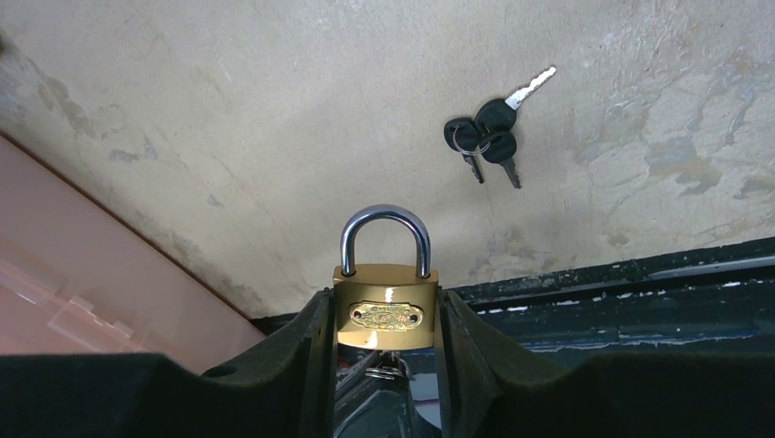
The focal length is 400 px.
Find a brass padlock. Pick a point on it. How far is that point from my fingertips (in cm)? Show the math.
Where the fingertips would meet: pixel (389, 294), depth: about 14.8 cm
Brass padlock: pixel (383, 292), depth: about 13.3 cm
Forward = object depth - fingertip depth = 13.3 - 14.8 = -1.5 cm
Right of the fingertips: about -0.2 cm
Down from the fingertips: about -0.3 cm
Straight-line distance = sqrt(forward^2 + right^2 + down^2) = sqrt((-1.5)^2 + (-0.2)^2 + (-0.3)^2) = 1.5 cm
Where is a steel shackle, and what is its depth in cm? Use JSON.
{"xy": [377, 212], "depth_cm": 12.9}
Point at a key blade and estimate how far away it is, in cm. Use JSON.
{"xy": [514, 99], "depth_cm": 23.2}
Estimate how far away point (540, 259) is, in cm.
32.3
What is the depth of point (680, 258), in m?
0.284
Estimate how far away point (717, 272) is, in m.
0.283
